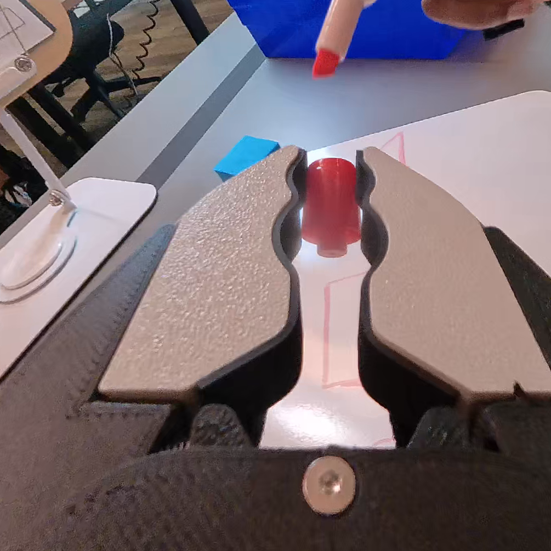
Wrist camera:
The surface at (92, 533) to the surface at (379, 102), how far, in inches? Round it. It comes to 16 inches.
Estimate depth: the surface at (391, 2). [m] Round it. Approximately 0.35 metres.
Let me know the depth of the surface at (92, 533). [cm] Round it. The surface at (92, 533) sits about 6 centimetres away.
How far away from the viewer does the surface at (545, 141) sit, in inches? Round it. Estimated at 11 inches.
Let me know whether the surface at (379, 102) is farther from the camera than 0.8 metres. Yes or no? No
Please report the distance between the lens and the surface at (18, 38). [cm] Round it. Around 36 centimetres.
